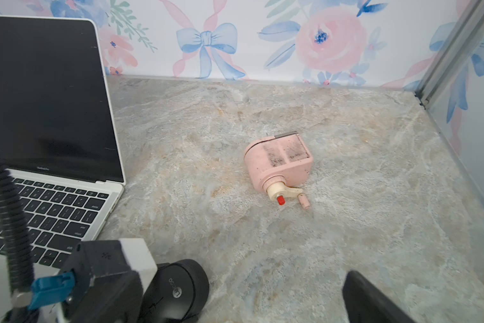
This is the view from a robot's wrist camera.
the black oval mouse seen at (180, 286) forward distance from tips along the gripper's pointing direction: 3.3 in
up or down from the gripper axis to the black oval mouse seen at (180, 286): down
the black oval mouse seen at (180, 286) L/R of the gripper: left
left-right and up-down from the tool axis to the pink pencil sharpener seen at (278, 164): right by 1.7 in; down by 1.9 in
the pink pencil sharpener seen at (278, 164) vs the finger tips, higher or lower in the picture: higher
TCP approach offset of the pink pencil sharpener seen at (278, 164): 7.9 in
